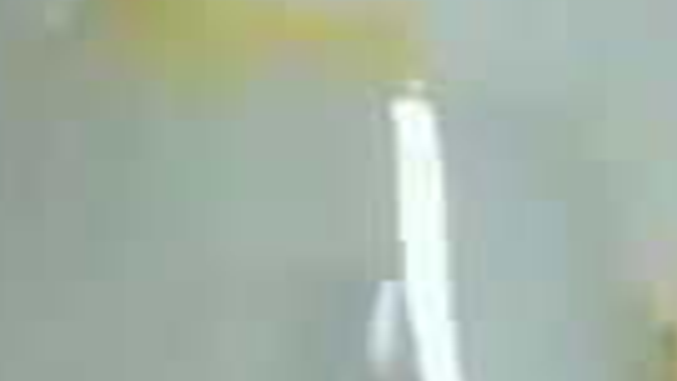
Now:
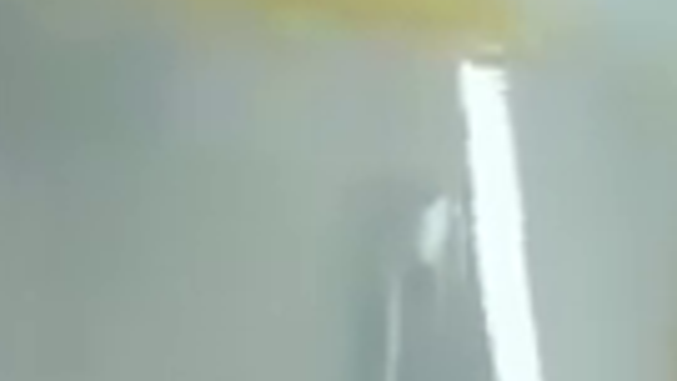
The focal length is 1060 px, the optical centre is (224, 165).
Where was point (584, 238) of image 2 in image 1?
[508, 262]
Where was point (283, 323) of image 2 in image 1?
[224, 356]
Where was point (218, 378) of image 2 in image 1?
out of view
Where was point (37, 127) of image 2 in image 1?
out of view
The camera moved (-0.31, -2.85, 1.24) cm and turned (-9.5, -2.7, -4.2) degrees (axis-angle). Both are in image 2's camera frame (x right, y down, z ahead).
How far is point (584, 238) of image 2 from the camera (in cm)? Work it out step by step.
Match in image 1: (508, 262)
Lens distortion: too large to triangulate
Depth by eye ≈ 23.0 cm
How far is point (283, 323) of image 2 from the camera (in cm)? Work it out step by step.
Match in image 1: (224, 356)
Lens distortion: small
With the camera's turn undone = (224, 356) rotated by (9.5, 2.7, 4.2) degrees = (266, 180)
Parallax in y = 180 - 323 = -143 px
Pixels from centre = 180 - 165 = 15 px
Depth = (focal length · move down - pixels from centre · move ahead) / parallax = (1060 · (-2.85) - 15 · 1.24) / (-143) = (-3021 - 18.6) / (-143) = -3039.6 / (-143) = 21.3 cm
